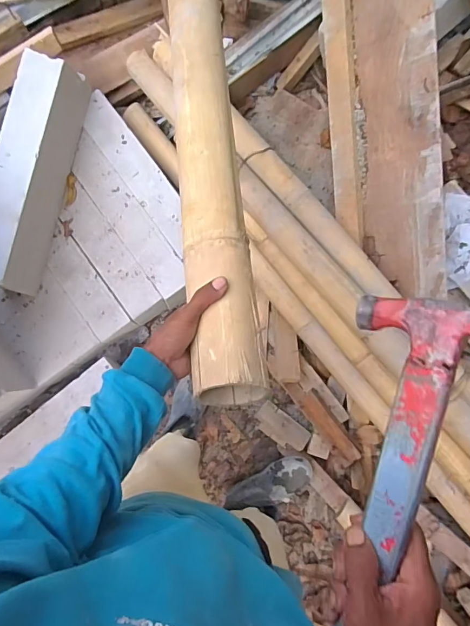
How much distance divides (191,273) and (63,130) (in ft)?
2.42

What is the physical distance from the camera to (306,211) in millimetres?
1122

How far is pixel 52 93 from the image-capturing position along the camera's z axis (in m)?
0.96

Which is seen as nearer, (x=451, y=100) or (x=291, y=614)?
(x=291, y=614)

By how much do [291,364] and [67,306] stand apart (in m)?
0.63

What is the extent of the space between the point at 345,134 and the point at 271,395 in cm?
73.4

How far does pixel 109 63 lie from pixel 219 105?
0.85 meters

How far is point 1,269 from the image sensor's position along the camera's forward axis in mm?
912

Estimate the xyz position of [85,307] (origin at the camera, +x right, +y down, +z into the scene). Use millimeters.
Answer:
(-394, -13, 1101)

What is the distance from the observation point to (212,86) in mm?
606

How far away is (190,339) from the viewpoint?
0.50 m

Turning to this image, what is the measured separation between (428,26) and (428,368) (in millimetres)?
1024

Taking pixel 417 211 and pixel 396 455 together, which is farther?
pixel 417 211

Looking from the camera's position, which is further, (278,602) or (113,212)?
(113,212)

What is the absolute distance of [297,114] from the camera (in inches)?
52.61

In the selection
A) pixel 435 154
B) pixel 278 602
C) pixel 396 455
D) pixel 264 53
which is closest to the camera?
pixel 396 455

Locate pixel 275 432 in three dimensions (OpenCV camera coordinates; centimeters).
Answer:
(11.0, 34.7, 126.8)

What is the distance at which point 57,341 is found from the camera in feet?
3.58

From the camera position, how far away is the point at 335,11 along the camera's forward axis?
1.12 m

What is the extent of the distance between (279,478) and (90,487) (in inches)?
36.36

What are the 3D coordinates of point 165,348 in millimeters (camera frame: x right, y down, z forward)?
(-80, 41, 486)

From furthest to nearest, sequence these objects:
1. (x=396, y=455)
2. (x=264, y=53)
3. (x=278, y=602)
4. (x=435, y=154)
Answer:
(x=264, y=53) > (x=435, y=154) > (x=278, y=602) > (x=396, y=455)

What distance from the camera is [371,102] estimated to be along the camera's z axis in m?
1.14
